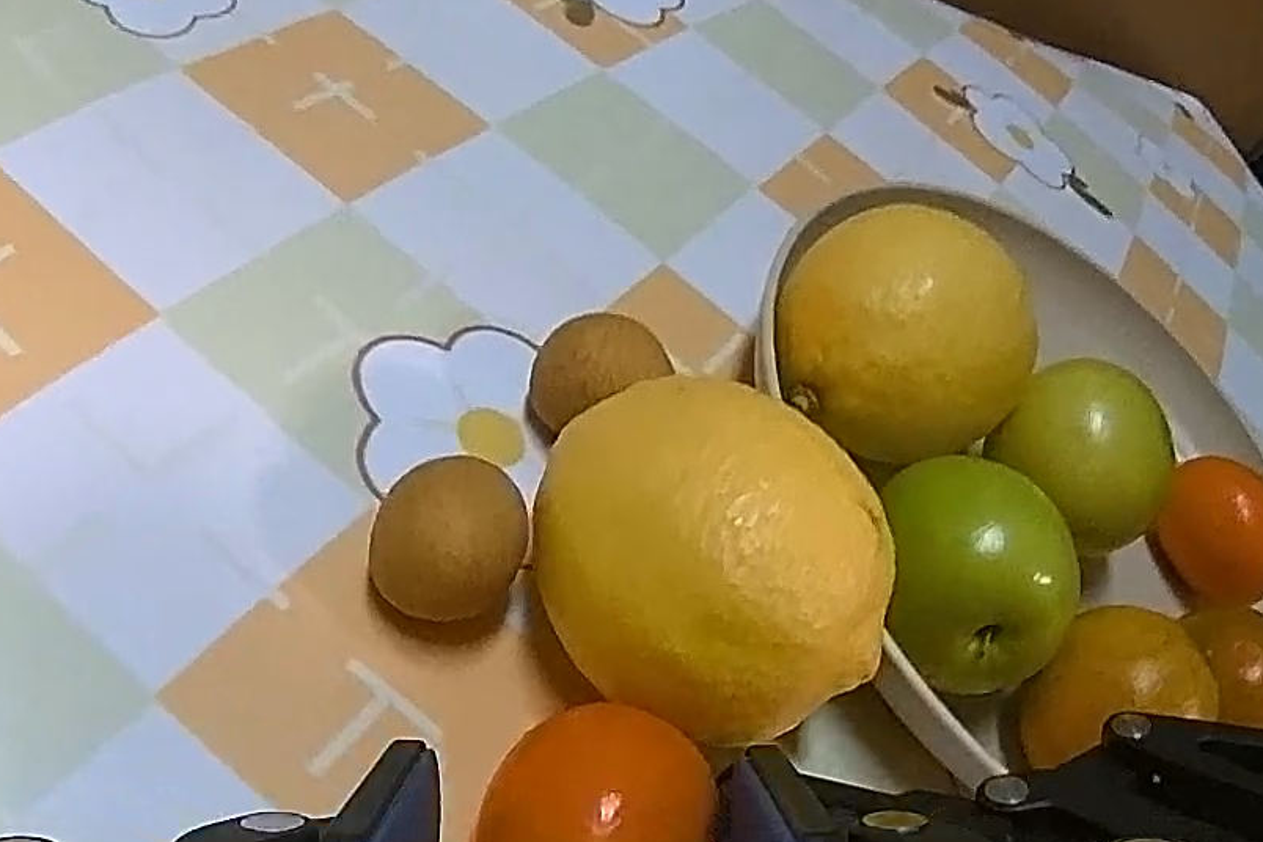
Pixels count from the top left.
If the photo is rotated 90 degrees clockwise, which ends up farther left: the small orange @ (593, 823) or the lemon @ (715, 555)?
The small orange.
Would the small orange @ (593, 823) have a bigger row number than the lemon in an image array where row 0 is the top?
Yes.
